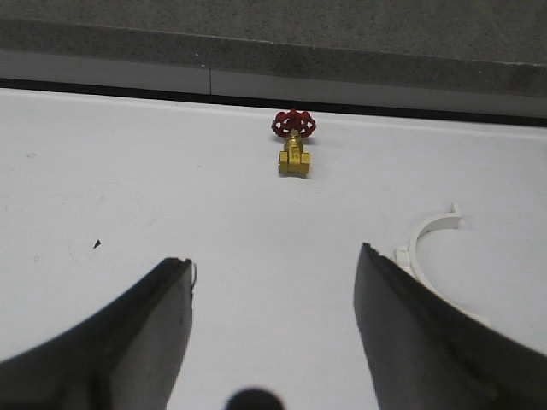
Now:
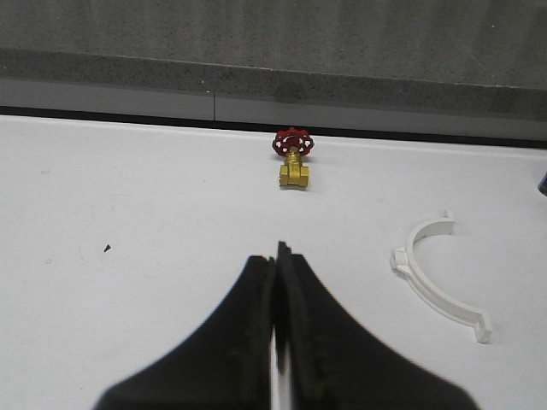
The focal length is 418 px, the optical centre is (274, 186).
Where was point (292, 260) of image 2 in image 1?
on the gripper
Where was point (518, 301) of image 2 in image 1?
[521, 306]
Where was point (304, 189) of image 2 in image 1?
[305, 176]
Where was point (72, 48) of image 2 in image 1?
[52, 16]
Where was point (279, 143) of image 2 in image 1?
[279, 124]
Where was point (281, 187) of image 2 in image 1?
[280, 174]
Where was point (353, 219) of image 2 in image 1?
[354, 212]
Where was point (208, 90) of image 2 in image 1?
[202, 64]
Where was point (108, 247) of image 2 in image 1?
[99, 242]
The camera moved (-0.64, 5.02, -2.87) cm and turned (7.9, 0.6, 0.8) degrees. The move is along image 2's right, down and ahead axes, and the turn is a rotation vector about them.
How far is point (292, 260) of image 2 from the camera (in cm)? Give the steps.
In image 1: it moves with the camera, so can't triangulate
Estimated depth ≈ 11.9 cm
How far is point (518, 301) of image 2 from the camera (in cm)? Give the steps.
In image 1: (521, 306)
Lens distortion: small
With the camera's turn undone = (521, 306) rotated by (-7.9, -0.6, -0.8) degrees = (530, 367)
Parallax in y = 367 - 301 = 66 px
Pixels from centre = 367 - 186 = 181 px
Depth = (focal length * move down - pixels from centre * move ahead) / parallax = (418 * 5.02 - 181 * (-2.87)) / 66 = (2098.36 - (-519.47)) / 66 = 2617.83 / 66 = 39.7 cm
